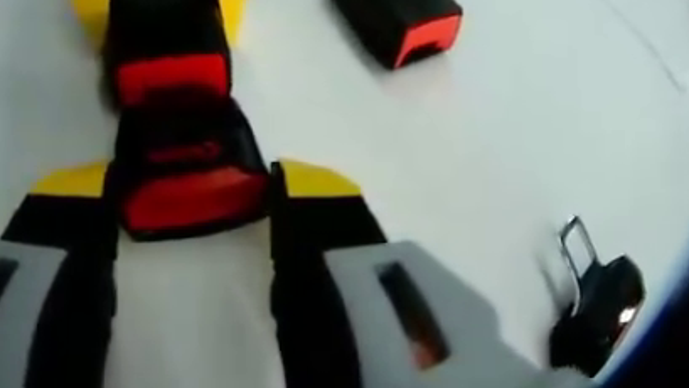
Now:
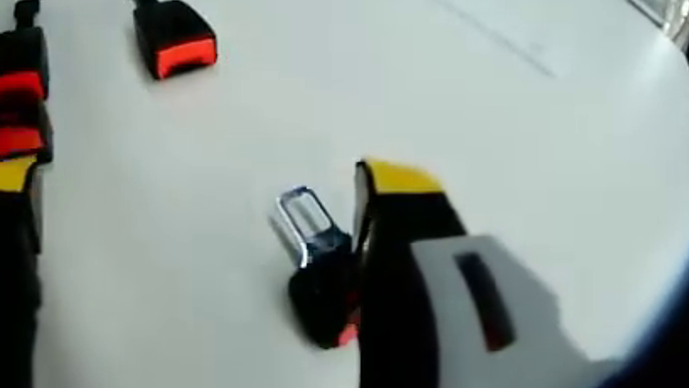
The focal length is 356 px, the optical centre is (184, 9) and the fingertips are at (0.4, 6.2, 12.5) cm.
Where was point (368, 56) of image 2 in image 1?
[570, 49]
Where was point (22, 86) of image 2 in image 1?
[200, 80]
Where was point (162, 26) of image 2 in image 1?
out of view
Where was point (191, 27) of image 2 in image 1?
out of view
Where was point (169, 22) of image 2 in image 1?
out of view
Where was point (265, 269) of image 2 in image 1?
[533, 315]
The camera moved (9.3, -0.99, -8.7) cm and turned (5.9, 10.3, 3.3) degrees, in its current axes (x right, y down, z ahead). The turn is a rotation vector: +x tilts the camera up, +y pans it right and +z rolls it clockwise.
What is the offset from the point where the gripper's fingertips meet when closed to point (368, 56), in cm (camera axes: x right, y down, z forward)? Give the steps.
In image 1: (570, 49)
Lens distortion: too large to triangulate
Depth ≈ 26.4 cm
Right of the camera ≈ 15.1 cm
Down from the camera ≈ 3.9 cm
Offset = (right, down, depth) - fingertips = (15.1, 3.9, 26.4) - (0.4, 6.2, 12.5) = (14.7, -2.3, 13.9) cm
Between the fingers? no
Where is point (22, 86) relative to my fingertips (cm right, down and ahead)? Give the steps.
In image 1: (200, 80)
Lens distortion: too large to triangulate
Depth ≈ 21.7 cm
Right of the camera ≈ -10.8 cm
Down from the camera ≈ 5.2 cm
Offset = (right, down, depth) - fingertips = (-10.8, 5.2, 21.7) - (0.4, 6.2, 12.5) = (-11.2, -1.0, 9.2) cm
Between the fingers? no
